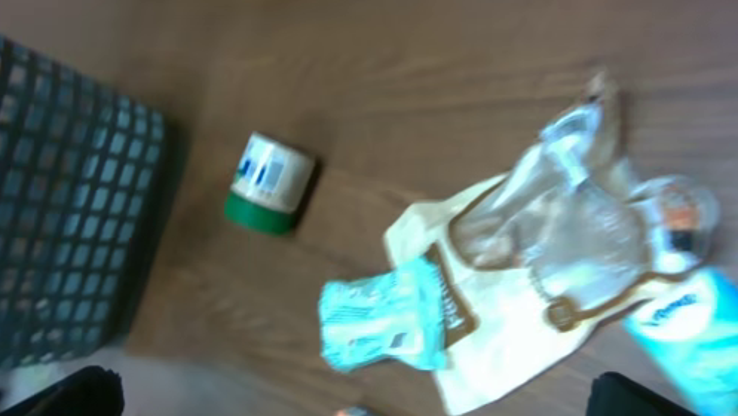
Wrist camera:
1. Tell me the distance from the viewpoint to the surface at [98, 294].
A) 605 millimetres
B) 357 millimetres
A)
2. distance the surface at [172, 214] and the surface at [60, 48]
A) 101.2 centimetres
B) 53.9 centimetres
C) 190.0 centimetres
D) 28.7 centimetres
B)
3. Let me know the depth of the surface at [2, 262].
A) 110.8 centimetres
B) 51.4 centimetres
B)
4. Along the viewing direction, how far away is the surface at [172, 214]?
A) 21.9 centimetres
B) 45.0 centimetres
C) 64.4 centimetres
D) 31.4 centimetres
C)
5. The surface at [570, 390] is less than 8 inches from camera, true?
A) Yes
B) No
B)
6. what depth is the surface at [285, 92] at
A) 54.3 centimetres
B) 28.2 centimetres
A)
